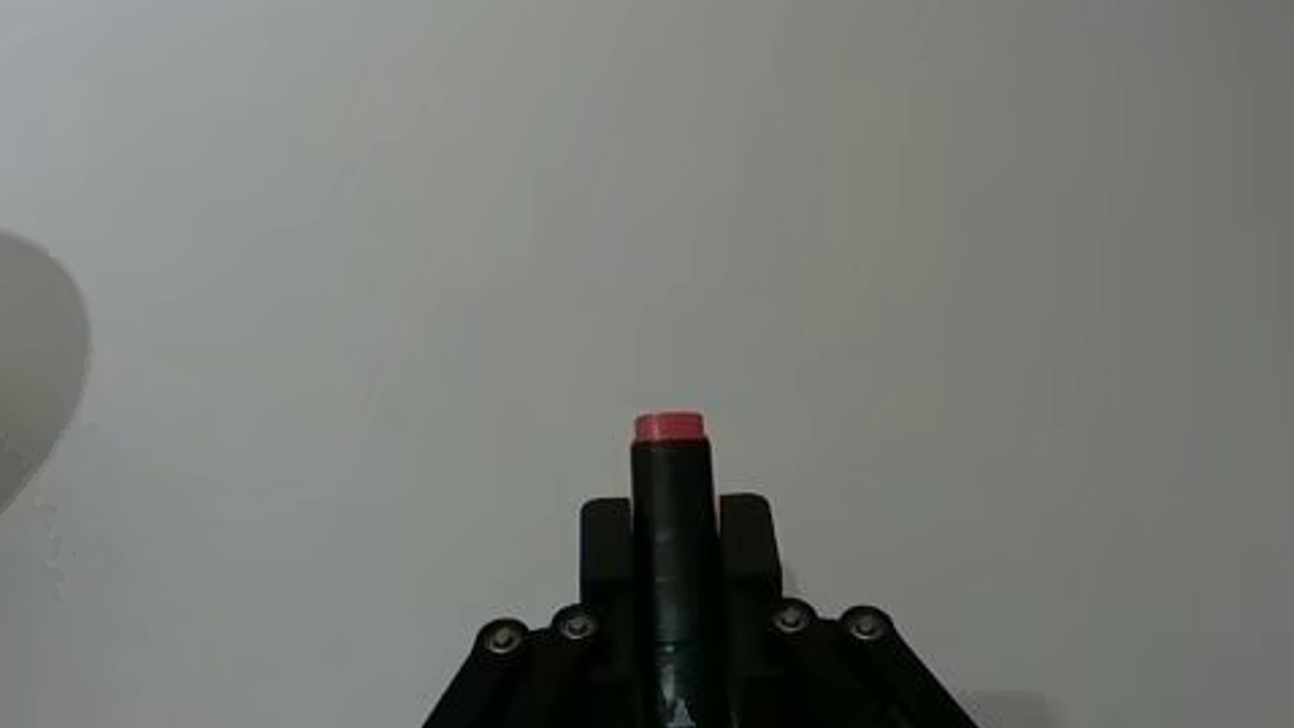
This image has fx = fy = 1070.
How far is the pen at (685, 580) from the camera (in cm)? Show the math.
Physical size ≈ 1.2 cm
Endpoints: (636, 582), (720, 579)
Size in the image = √((720 - 636)² + (582 - 579)²) = 84 px
Depth = focal length × physical size / size in the image = 1070 × 1.2 / 84 = 15.3 cm
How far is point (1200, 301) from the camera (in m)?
0.296
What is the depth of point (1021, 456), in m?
0.272
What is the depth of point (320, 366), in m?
0.284
